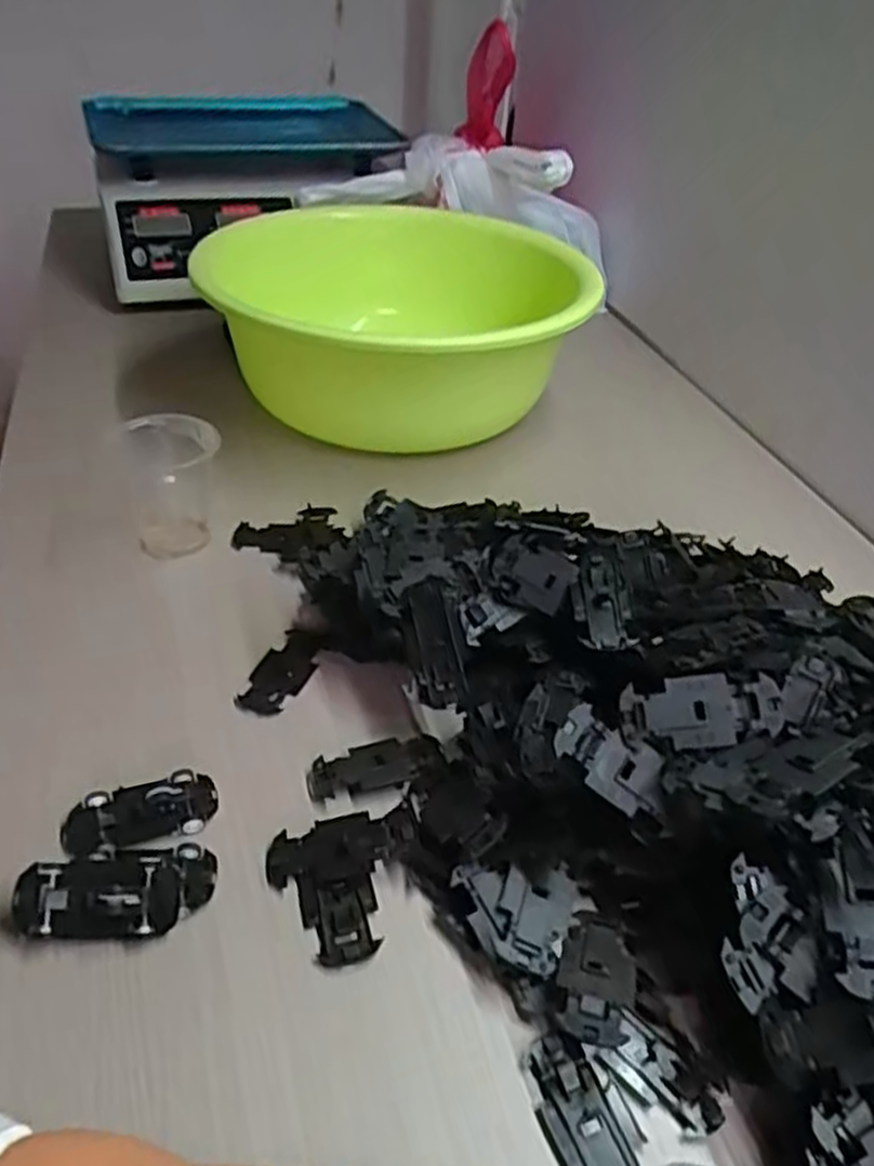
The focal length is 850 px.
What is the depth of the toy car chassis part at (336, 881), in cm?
36.6
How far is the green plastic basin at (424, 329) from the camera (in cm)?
70.0
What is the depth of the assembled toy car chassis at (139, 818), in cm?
38.7
